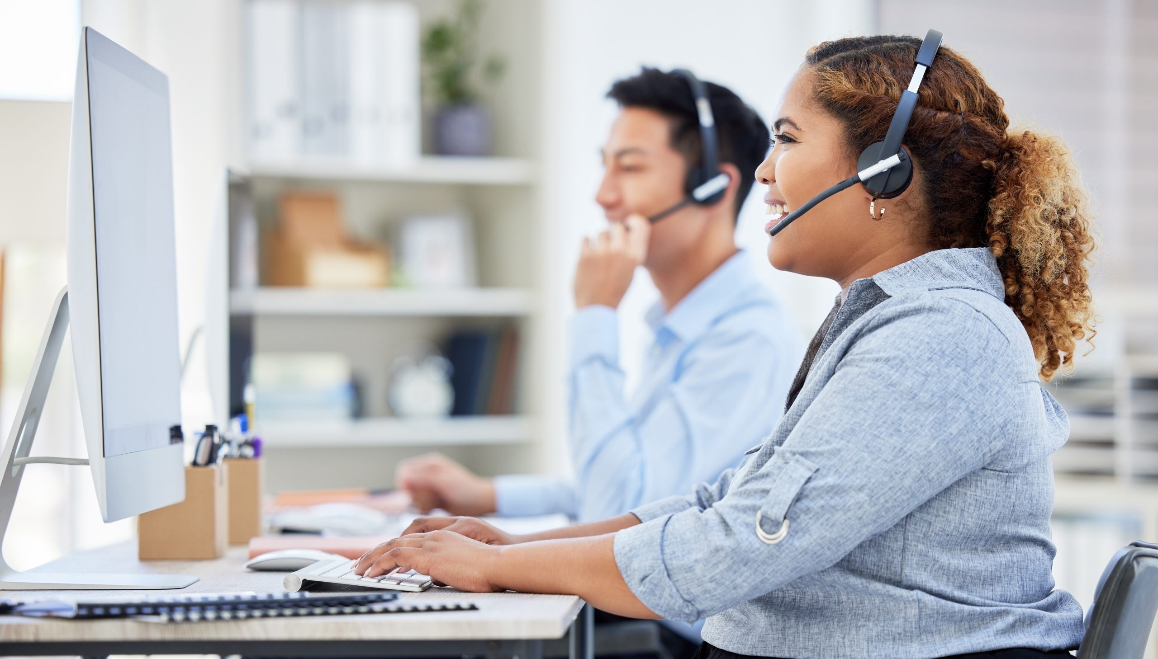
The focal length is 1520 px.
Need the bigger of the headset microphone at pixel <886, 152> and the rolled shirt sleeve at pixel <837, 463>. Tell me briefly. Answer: The rolled shirt sleeve, in real size.
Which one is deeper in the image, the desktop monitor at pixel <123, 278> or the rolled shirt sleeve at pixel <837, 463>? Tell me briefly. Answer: The desktop monitor is the farther one.
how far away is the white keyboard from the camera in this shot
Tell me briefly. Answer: It's roughly 1.4 metres from the lens.
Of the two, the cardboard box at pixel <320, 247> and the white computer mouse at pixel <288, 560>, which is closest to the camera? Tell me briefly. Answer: The white computer mouse is closer.
